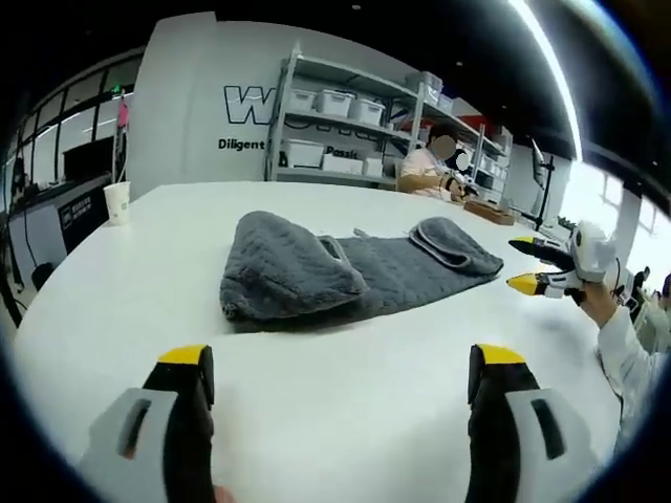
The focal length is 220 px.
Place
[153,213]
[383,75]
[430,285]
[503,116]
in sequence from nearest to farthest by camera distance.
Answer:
[430,285] < [153,213] < [383,75] < [503,116]

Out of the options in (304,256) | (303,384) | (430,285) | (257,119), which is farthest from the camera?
(257,119)

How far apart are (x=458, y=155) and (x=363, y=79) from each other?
1.33 m

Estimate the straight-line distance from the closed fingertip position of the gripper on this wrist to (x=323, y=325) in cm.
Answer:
7.2

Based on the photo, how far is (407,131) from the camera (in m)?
2.54

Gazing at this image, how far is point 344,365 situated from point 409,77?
3.39m

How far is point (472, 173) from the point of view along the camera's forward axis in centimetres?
303.9

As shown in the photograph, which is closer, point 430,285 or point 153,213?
point 430,285

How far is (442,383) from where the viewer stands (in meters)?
0.14

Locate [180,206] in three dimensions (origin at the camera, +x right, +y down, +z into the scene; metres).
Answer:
(-0.393, -0.109, 0.437)

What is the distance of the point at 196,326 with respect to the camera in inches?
6.15

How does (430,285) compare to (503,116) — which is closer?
(430,285)

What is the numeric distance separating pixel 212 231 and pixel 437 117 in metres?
3.42

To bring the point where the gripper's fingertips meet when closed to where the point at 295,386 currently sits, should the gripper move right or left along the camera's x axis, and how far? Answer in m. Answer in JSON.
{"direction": "left", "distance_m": 0.028}

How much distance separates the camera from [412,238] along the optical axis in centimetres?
40.5

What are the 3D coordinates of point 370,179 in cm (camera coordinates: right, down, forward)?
(34.7, -80.4, 239.3)

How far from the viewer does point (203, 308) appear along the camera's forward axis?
0.18 metres

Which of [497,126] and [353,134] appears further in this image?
[497,126]

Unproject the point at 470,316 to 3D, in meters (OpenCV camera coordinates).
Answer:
(0.160, 0.081, 0.229)

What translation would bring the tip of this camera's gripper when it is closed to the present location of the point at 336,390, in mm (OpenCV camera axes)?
(0, 47, 9)

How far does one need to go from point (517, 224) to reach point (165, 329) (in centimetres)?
183.1

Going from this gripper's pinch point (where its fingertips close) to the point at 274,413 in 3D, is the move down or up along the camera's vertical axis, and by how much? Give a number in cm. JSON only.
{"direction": "down", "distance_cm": 5.2}

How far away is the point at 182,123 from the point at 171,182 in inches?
26.00

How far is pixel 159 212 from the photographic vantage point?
1.274 feet

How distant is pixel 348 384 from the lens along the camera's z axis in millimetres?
140

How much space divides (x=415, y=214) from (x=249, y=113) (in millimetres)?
2247

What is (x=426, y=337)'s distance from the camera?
19.3cm
